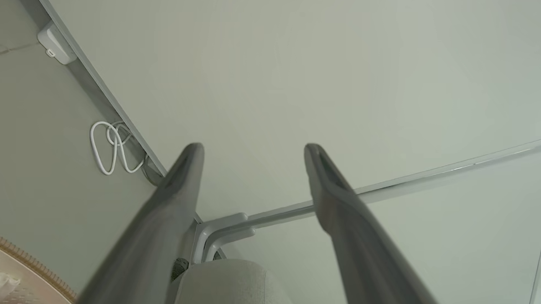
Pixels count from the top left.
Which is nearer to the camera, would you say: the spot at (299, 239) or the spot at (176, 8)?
spot at (176, 8)
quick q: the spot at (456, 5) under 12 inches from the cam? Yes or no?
no
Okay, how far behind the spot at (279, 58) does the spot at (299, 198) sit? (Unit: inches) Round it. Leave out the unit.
11
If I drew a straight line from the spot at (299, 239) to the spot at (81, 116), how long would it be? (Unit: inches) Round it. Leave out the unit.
32
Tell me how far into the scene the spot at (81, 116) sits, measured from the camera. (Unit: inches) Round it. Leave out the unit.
27
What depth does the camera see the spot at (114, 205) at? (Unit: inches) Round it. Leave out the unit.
28
